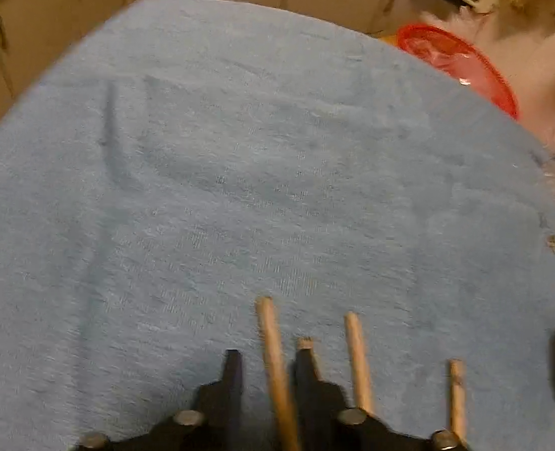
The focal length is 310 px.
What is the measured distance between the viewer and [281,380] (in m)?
0.12

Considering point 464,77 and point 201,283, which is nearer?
point 201,283

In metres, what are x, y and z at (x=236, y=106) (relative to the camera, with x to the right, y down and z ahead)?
(-0.027, -0.083, 0.200)

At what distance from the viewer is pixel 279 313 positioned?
13.4cm

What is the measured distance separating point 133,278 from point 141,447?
0.08 metres

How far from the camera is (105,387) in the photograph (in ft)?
0.33

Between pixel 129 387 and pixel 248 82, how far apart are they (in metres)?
0.21

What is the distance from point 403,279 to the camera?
159mm

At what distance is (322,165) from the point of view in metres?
0.19

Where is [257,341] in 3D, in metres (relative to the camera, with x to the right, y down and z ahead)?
(-0.009, 0.049, 0.125)

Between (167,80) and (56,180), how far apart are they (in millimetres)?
110

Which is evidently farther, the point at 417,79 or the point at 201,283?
the point at 417,79

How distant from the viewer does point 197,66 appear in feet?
0.72

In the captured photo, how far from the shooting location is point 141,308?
12.1 centimetres

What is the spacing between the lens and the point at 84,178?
0.484 feet

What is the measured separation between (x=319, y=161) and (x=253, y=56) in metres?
0.13

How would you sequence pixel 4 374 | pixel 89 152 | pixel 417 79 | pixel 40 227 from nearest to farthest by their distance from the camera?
pixel 4 374 < pixel 40 227 < pixel 89 152 < pixel 417 79

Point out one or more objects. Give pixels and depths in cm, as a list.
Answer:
- red basket [462, 65]: 50.0 cm
- blue cloth [215, 176]: 16.5 cm
